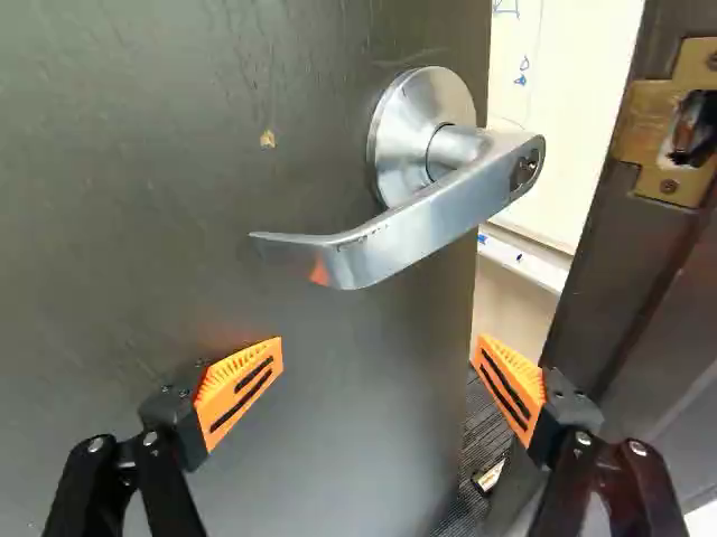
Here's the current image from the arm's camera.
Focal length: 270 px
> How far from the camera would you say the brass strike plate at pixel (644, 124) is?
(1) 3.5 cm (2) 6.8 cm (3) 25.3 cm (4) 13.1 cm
4
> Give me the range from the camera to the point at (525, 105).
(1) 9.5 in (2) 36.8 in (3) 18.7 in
3
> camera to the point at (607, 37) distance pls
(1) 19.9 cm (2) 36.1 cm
2
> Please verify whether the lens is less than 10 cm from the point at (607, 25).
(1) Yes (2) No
2
